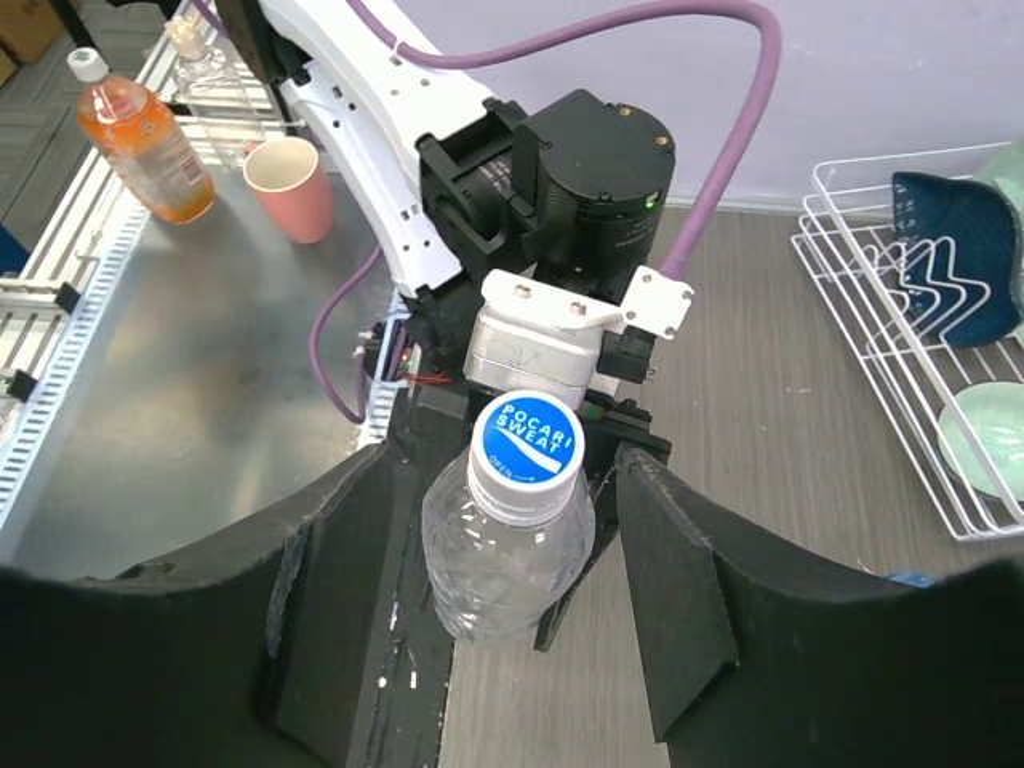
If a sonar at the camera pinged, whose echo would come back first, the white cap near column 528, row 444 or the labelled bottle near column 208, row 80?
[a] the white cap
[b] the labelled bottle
a

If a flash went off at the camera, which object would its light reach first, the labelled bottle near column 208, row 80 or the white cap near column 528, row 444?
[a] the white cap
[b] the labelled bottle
a

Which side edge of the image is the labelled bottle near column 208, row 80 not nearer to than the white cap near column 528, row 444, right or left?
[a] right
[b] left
a

